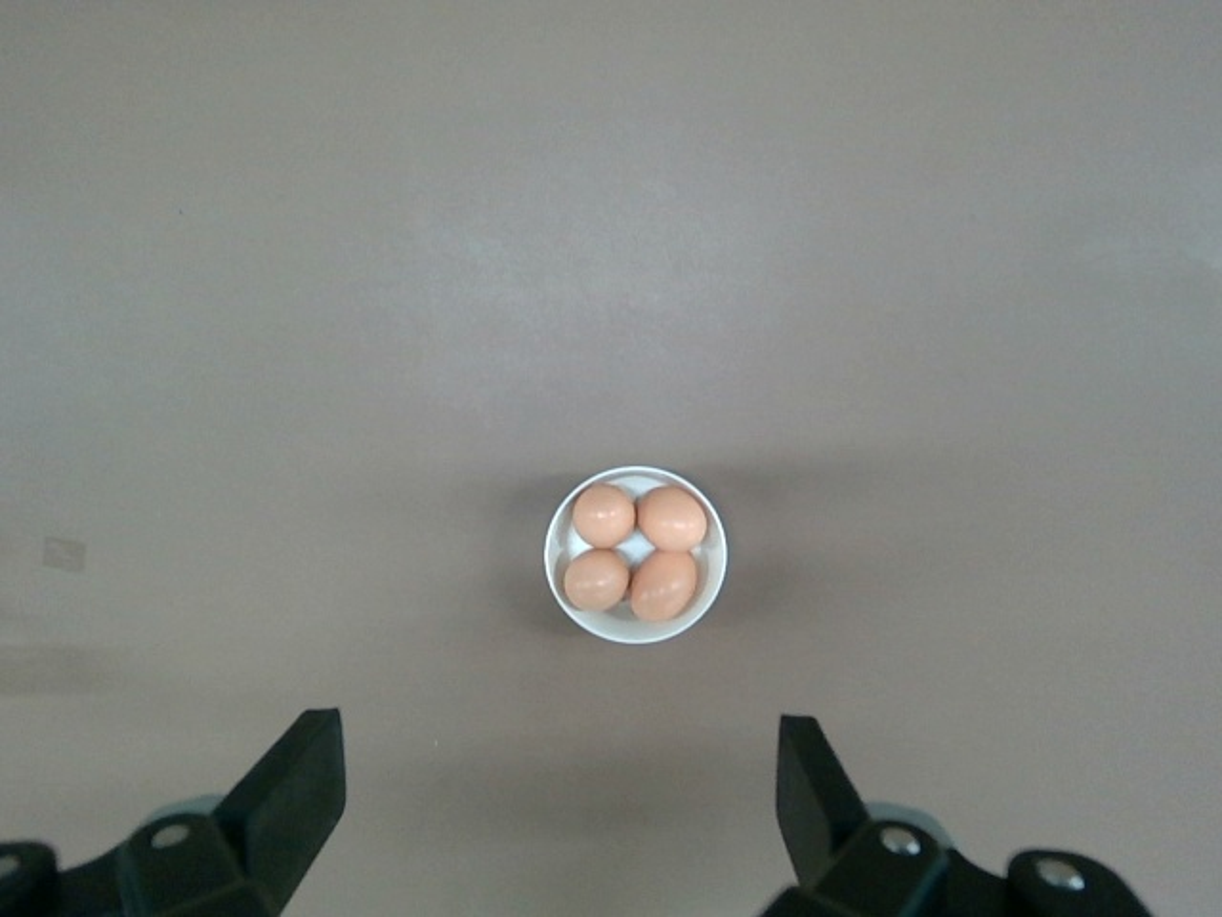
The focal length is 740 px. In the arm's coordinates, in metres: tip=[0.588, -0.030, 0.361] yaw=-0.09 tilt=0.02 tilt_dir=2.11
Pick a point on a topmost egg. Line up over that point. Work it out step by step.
Topmost egg: pixel (604, 514)
Going straight down, the gripper lands at: (599, 504)
Offset right in the picture ≈ 0.003 m
Offset up in the picture ≈ -0.006 m
Picture right, in the arm's axes = (cos(yaw), sin(yaw)) = (cos(-0.09), sin(-0.09)) = (0.996, -0.090)
Picture up, in the arm's axes = (-sin(yaw), cos(yaw)) = (0.090, 0.996)
Move = offset right × picture right + offset up × picture up = 0.003 × (0.996, -0.090) + (-0.006) × (0.090, 0.996) = (0.002, -0.006) m
Target = tip + move = (0.588, -0.030) + (0.002, -0.006) = (0.590, -0.036) m
Distance to move = √(0.002² + (-0.006)²) = 0.006 m
Already lined up (within 0.02 m)? 0.006 < 0.02, so yes
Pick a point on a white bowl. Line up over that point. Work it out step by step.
White bowl: pixel (617, 625)
Going straight down, the gripper lands at: (599, 504)
Offset right in the picture ≈ 0.011 m
Offset up in the picture ≈ -0.086 m
Picture right, in the arm's axes = (cos(yaw), sin(yaw)) = (cos(-0.09), sin(-0.09)) = (0.996, -0.090)
Picture up, in the arm's axes = (-sin(yaw), cos(yaw)) = (0.090, 0.996)
Move = offset right × picture right + offset up × picture up = 0.011 × (0.996, -0.090) + (-0.086) × (0.090, 0.996) = (0.003, -0.087) m
Target = tip + move = (0.588, -0.030) + (0.003, -0.087) = (0.591, -0.117) m
Distance to move = √(0.003² + (-0.087)²) = 0.087 m
Already lined up (within 0.02 m)? 0.087 ≥ 0.02, so no
